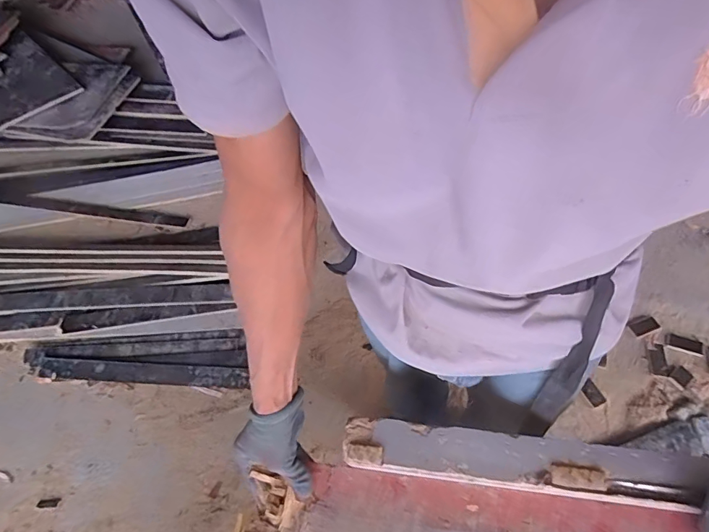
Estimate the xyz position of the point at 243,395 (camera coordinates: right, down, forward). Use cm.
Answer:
(-35.2, 41.4, 145.2)

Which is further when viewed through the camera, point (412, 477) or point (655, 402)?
point (655, 402)

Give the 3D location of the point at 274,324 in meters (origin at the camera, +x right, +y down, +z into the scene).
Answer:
(-0.079, 0.059, 0.457)

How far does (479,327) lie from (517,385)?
19.3 centimetres

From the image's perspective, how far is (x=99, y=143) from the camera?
2205 millimetres

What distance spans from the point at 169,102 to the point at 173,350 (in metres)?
1.377

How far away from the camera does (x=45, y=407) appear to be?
1.537 m

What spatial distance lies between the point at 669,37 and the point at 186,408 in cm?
155.9

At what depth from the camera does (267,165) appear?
0.338 m

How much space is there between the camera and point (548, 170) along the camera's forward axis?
0.758 ft

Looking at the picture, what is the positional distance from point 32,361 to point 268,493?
4.820 feet

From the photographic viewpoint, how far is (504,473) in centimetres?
53.1

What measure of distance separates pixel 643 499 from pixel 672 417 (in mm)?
1060

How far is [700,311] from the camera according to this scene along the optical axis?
1509 mm

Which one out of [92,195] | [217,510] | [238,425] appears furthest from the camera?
[92,195]

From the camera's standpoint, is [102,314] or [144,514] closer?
[144,514]

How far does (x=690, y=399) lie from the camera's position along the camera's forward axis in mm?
1348

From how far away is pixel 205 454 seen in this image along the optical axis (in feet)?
4.521

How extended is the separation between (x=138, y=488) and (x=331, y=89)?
1.459 m

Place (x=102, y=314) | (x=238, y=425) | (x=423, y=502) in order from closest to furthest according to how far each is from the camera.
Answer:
(x=423, y=502) < (x=238, y=425) < (x=102, y=314)

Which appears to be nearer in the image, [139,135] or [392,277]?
[392,277]

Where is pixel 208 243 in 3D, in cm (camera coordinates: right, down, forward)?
(-57.1, -8.6, 180.3)

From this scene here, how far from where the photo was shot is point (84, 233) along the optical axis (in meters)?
1.957
